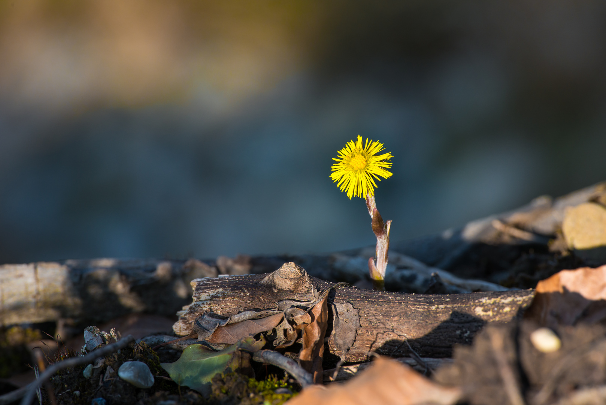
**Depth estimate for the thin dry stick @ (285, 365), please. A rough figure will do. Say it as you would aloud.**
Fourteen centimetres

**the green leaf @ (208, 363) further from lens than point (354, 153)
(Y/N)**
N

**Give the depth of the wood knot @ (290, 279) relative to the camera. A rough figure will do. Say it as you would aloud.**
Seventeen centimetres

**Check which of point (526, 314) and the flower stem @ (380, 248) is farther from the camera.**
The flower stem @ (380, 248)

